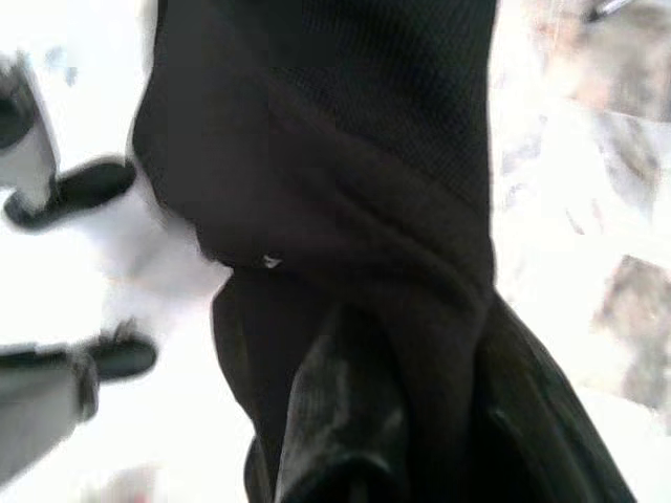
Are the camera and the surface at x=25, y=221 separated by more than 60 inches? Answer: no
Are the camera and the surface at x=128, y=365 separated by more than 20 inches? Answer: yes
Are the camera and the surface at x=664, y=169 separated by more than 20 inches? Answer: yes
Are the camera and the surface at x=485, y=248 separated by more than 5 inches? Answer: no
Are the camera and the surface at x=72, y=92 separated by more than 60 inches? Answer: no
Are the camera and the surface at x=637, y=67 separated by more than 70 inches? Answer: no
